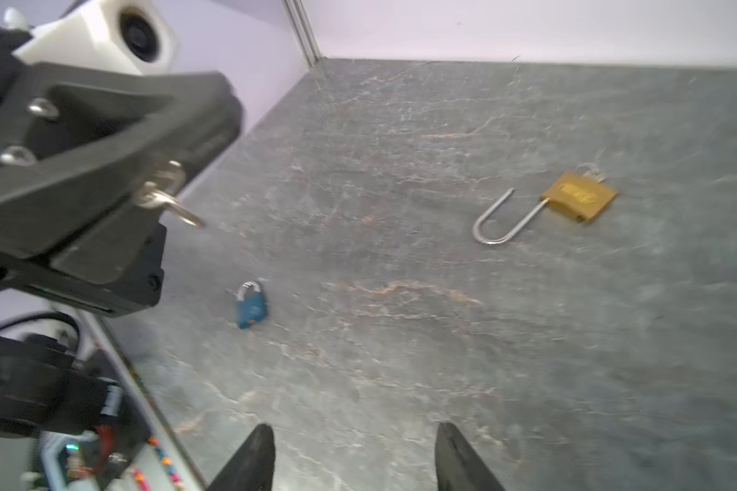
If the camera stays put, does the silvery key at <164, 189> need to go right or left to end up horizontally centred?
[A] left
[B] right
B
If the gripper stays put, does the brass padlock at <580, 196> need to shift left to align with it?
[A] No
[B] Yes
B
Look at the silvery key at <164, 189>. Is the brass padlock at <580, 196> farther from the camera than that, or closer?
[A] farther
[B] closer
A
